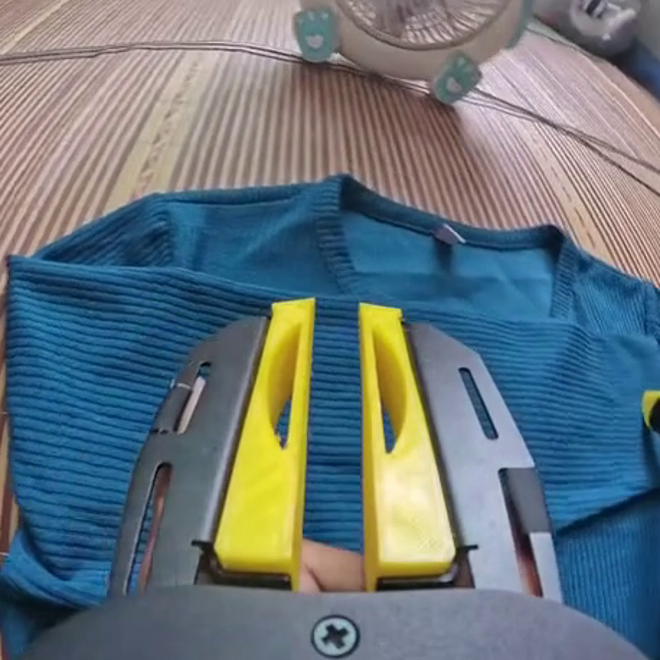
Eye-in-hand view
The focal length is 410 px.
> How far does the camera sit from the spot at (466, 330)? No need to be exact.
0.29 m
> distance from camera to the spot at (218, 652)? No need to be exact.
0.04 m
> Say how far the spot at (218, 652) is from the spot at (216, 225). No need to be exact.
0.29 m
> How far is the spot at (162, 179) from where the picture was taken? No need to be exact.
0.32 m
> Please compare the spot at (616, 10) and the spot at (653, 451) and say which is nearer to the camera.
The spot at (653, 451)
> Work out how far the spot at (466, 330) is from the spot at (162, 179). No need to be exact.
0.28 m
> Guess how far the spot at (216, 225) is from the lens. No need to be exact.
0.29 m
